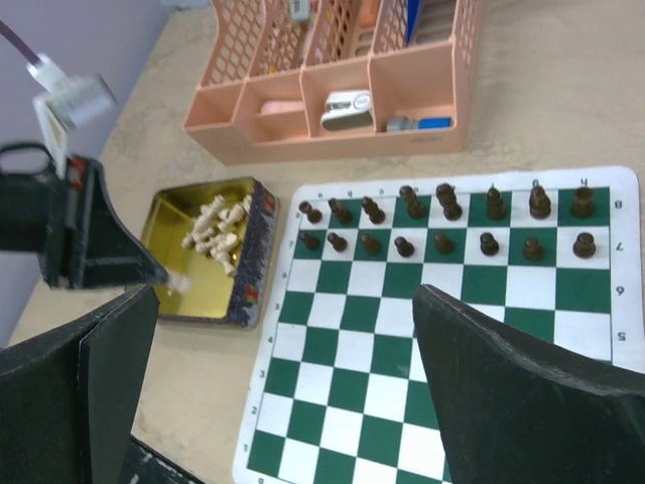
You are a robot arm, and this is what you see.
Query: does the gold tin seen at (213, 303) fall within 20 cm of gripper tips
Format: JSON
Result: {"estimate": false}
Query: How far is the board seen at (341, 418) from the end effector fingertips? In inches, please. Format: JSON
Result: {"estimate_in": 11.7}
